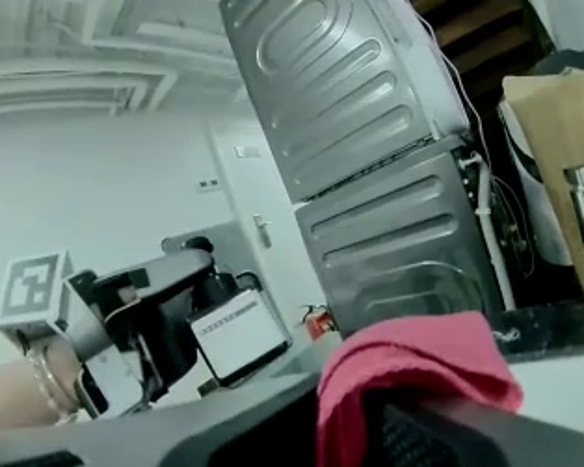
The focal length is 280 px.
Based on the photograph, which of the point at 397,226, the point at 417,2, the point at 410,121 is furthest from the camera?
the point at 417,2

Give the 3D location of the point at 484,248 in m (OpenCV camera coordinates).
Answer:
(0.423, 0.032, 0.529)

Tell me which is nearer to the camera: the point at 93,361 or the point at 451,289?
the point at 93,361

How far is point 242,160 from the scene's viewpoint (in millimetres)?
2795

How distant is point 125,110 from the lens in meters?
2.124

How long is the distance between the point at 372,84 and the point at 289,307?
2254 millimetres

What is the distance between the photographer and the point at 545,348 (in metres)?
0.206

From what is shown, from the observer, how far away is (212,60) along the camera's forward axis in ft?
6.641

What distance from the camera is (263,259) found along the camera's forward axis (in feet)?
8.503

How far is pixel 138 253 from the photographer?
6.293ft

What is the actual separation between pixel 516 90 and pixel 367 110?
39.9 centimetres

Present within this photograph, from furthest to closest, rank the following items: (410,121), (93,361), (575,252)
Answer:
(410,121) → (575,252) → (93,361)

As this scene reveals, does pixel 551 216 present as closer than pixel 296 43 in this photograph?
No

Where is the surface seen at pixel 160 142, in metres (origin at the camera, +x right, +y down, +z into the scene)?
(-1.111, -0.756, 2.274)

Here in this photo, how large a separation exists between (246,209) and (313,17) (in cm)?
206.1

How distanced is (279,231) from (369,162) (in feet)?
7.141

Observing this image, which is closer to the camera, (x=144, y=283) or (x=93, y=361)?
(x=93, y=361)

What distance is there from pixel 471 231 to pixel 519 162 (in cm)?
82.2

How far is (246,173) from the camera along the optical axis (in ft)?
9.076

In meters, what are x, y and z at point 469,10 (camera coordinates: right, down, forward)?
(1.078, -1.482, 1.311)

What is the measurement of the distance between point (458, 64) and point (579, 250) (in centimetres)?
193.6

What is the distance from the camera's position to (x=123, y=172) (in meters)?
2.010

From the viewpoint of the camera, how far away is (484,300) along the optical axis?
54.6 centimetres
